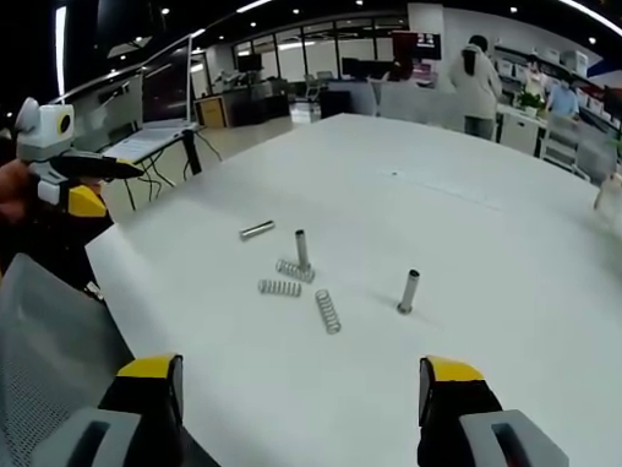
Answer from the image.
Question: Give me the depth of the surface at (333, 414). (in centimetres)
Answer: About 18.5 cm.

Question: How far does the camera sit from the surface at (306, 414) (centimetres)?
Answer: Maybe 18.7 cm.

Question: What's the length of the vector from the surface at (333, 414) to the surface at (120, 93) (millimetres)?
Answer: Approximately 6783 mm.

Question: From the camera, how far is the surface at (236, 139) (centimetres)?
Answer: Looks like 406.4 cm.

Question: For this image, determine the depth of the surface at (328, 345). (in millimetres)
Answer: The surface at (328, 345) sits about 245 mm away.

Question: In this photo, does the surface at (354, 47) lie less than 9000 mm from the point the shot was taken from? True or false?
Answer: True

